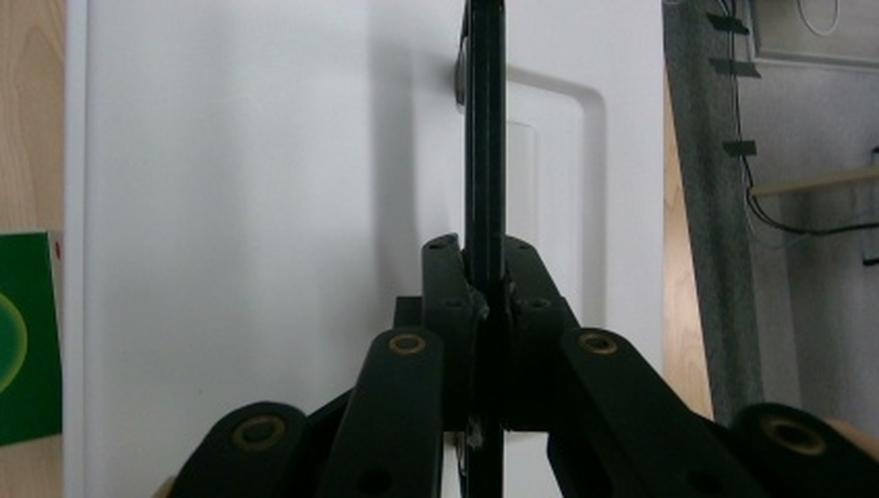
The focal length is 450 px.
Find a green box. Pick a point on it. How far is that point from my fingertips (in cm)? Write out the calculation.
Where the fingertips would meet: pixel (474, 274), depth: about 11.2 cm
Green box: pixel (27, 250), depth: about 18.4 cm
Forward = object depth - fingertip depth = 18.4 - 11.2 = 7.2 cm
Right of the fingertips: about -17.8 cm
Down from the fingertips: about -0.6 cm
Straight-line distance = sqrt(forward^2 + right^2 + down^2) = sqrt(7.2^2 + (-17.8)^2 + (-0.6)^2) = 19.2 cm
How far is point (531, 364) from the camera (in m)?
0.079
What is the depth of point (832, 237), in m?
1.488
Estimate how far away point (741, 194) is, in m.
1.346
